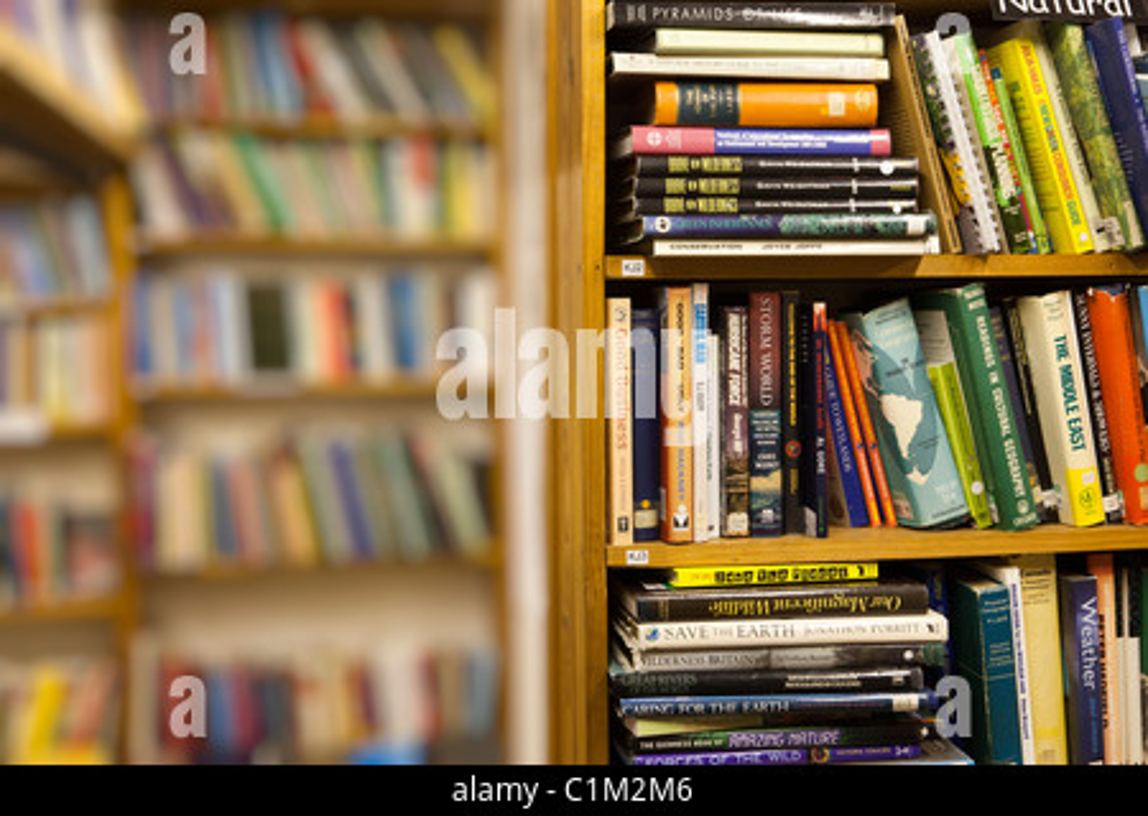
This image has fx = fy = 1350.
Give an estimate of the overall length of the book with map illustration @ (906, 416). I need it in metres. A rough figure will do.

0.22 metres

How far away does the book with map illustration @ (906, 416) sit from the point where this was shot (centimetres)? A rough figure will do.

132 centimetres

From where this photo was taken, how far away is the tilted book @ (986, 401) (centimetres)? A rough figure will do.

131 centimetres

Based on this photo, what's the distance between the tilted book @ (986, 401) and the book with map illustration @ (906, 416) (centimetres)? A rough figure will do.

8 centimetres

